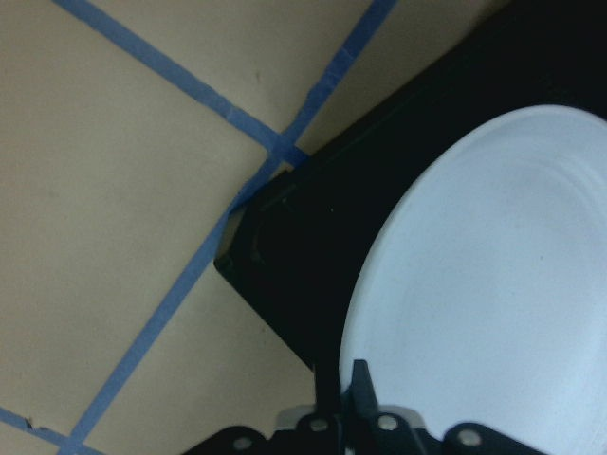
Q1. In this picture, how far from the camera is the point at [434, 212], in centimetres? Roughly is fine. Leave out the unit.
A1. 19

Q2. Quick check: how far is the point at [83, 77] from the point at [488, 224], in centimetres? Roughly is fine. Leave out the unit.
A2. 21

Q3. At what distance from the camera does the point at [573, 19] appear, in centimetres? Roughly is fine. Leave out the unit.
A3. 23

